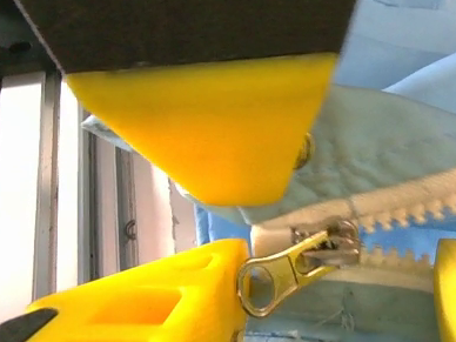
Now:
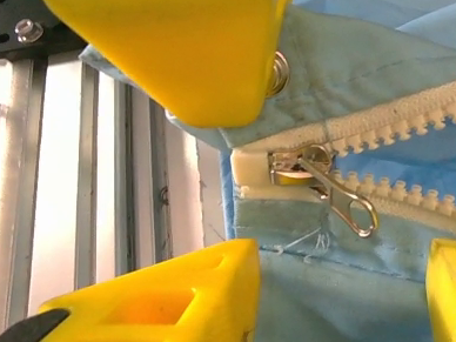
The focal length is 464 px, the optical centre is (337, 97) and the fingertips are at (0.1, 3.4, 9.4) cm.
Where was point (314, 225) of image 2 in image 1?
[336, 306]
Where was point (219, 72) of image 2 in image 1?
[246, 159]
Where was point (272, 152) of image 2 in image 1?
[294, 228]
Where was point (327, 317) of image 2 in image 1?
out of view
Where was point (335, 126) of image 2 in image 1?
[361, 201]
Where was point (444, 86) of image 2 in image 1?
out of view
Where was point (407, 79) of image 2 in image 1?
[437, 156]
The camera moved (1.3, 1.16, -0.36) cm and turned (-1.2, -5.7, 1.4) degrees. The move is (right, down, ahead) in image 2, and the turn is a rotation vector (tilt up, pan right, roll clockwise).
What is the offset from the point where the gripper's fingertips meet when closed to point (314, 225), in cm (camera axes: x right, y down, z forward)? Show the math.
Same point in image 1: (336, 306)
Lens distortion: small
Without the rotation = (336, 306) rotated by (1.2, 5.7, -1.4) degrees = (387, 295)
Disparity in x = 387 - 314 = 73 px
Pixels from centre = 387 - 337 = 50 px
Depth = (focal length · move right - pixels from centre · move ahead) / disparity = (464 · 1.3 - 50 · (-0.36)) / 73 = (603.2 - (-18)) / 73 = 621.2 / 73 = 8.5 cm
Right of the camera = (x - centre x) · depth / focal length = (314 - 337) · 8.5 / 464 = -0.4 cm
Down from the camera = (y - centre y) · depth / focal length = (225 - 97) · 8.5 / 464 = 2.3 cm
From the fingertips = (right, down, depth) - fingertips = (-0.4, 2.3, 8.5) - (0.1, 3.4, 9.4) = (-0.5, -1.1, -0.9) cm
Would the fingertips close on that exact spot? maybe
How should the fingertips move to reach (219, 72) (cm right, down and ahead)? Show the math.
Same point in image 1: (246, 159)
Lens distortion: small
Without the rotation = (246, 159) rotated by (1.2, 5.7, -1.4) degrees = (295, 150)
Disparity in y = 150 - 72 = 78 px
Pixels from centre = 150 - 97 = 53 px
Depth = (focal length · move down - pixels from centre · move ahead) / disparity = (464 · 1.16 - 53 · (-0.36)) / 78 = (538.24 - (-19.08)) / 78 = 557.32 / 78 = 7.1 cm
Right of the camera = (x - centre x) · depth / focal length = (219 - 337) · 7.1 / 464 = -1.8 cm
Down from the camera = (y - centre y) · depth / focal length = (72 - 97) · 7.1 / 464 = -0.4 cm
From the fingertips = (right, down, depth) - fingertips = (-1.8, -0.4, 7.1) - (0.1, 3.4, 9.4) = (-1.9, -3.8, -2.3) cm
Would the fingertips close on that exact spot? no
